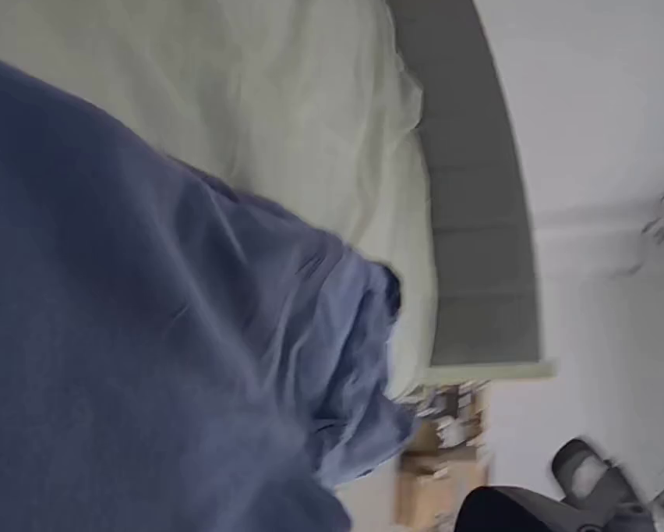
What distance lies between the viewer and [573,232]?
10.426 feet

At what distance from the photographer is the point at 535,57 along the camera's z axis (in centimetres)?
179.2

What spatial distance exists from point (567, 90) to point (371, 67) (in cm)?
193.5

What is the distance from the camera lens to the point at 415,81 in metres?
1.096

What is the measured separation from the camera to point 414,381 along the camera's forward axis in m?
0.863

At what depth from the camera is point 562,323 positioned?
3448 millimetres

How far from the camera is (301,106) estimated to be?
1.024 ft

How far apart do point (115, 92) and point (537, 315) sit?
1.068 meters

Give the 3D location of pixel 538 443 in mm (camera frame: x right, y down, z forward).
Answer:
(1803, 1420, 3333)

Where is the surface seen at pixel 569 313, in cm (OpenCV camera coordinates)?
(202.1, 36.8, 344.7)

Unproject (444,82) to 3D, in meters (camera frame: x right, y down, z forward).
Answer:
(0.322, -0.486, 1.126)

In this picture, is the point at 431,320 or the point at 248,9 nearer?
the point at 248,9

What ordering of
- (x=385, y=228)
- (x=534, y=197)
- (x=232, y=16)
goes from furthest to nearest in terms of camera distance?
(x=534, y=197), (x=385, y=228), (x=232, y=16)

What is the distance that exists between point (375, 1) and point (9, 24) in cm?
105.2

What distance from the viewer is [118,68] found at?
123mm

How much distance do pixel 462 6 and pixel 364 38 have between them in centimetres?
70.7

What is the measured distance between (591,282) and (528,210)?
297.2 centimetres

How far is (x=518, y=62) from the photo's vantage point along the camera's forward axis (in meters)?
1.828

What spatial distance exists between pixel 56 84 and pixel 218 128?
94 millimetres

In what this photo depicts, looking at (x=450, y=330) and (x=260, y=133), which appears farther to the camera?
(x=450, y=330)

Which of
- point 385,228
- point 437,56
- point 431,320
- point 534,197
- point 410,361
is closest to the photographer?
point 385,228

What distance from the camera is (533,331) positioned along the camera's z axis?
3.304 feet

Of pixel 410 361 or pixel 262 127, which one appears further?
pixel 410 361
